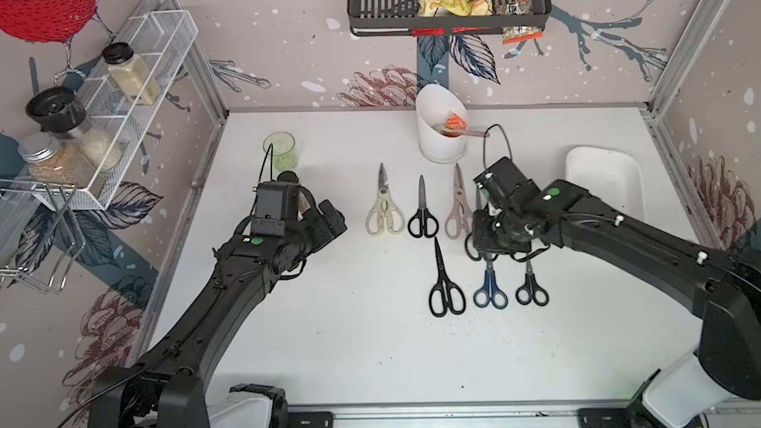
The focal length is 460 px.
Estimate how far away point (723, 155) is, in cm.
102.3
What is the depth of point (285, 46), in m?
1.139
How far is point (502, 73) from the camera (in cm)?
122.1
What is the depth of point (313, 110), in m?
1.266
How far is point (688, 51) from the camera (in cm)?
111.0
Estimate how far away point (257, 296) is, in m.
0.573
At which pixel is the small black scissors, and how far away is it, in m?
(424, 224), 1.002 m
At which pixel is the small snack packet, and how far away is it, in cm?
(512, 34), 91.1 cm
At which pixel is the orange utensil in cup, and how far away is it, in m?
(455, 125), 1.096 m
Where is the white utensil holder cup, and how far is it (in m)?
(442, 121), 1.129 m
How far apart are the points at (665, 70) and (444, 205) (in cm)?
68.8
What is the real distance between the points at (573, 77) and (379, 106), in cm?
53.2
